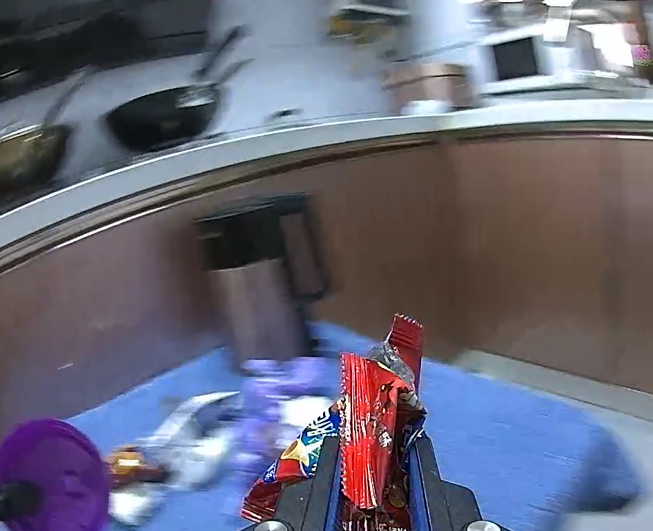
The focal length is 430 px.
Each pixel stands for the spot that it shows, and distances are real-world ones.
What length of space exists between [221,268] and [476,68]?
4.572 ft

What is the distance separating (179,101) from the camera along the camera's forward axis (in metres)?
0.83

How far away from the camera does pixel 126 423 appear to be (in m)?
0.52

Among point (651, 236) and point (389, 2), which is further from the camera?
point (389, 2)

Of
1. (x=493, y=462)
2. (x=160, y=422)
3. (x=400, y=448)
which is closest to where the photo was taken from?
(x=400, y=448)

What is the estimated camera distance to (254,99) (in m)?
1.35

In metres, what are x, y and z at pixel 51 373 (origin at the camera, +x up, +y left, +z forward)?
(-0.145, 0.437, 0.551)

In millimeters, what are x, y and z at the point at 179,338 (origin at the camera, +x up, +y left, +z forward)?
(-115, 254, 691)

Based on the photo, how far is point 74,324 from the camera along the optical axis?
578 millimetres

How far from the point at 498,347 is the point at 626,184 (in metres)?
0.61

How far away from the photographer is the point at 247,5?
1288 millimetres

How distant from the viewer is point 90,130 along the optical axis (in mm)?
1039

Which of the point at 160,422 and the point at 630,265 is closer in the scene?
the point at 160,422

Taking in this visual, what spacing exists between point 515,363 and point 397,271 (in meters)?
0.47

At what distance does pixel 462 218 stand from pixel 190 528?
1029 mm

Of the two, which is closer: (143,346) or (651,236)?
(143,346)

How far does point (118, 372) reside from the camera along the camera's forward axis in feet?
2.04

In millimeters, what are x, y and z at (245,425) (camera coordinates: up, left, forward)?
(-163, 88, 418)

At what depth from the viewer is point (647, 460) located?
0.71m

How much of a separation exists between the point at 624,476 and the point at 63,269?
2.532 ft

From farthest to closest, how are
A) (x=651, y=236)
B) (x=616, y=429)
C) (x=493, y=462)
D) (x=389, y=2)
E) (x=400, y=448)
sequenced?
(x=389, y=2)
(x=616, y=429)
(x=651, y=236)
(x=493, y=462)
(x=400, y=448)

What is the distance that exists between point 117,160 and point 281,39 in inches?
28.22

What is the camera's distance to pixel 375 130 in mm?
928
